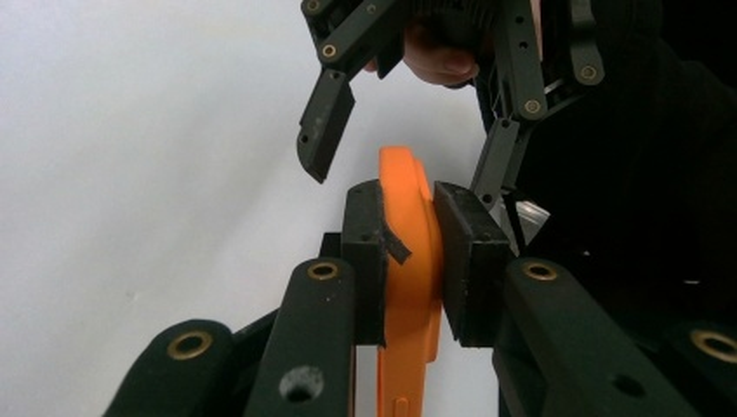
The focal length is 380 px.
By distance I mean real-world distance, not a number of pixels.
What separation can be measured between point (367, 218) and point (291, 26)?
400 mm

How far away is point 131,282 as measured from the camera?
219mm

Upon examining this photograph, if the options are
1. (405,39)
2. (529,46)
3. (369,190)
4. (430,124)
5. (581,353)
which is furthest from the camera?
(430,124)

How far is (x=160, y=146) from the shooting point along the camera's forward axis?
0.276 metres

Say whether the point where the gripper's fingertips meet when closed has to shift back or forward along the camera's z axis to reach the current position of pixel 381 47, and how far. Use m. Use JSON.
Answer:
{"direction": "forward", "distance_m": 0.052}

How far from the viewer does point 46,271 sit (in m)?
0.206

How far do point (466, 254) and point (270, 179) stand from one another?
24.2 centimetres

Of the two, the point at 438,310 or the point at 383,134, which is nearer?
the point at 438,310

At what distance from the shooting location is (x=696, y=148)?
28.4cm

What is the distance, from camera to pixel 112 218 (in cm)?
23.5

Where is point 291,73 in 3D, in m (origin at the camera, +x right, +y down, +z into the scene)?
(-0.076, -0.134, 0.376)

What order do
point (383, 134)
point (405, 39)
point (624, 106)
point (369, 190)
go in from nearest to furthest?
point (369, 190) → point (405, 39) → point (624, 106) → point (383, 134)

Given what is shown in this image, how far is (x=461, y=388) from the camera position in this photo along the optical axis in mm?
257

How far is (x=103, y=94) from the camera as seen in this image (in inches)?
11.07

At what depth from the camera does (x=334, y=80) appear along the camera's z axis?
15.2cm

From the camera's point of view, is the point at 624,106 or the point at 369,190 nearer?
the point at 369,190

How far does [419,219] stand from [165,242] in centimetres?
20.2

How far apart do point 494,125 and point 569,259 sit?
282 millimetres

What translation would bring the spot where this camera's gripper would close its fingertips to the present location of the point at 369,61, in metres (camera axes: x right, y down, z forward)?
(-0.010, -0.070, 0.050)

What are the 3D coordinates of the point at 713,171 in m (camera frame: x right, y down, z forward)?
(0.266, -0.028, 0.286)

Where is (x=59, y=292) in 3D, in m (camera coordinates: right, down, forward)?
(-0.167, 0.046, 0.203)

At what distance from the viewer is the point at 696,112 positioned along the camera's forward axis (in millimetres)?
271

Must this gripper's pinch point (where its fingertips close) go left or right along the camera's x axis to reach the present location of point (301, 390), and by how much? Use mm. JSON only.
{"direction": "left", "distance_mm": 19}

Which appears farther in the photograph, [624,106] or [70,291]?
[624,106]

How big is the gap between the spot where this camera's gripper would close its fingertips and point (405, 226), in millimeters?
17

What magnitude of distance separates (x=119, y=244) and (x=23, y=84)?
0.144 meters
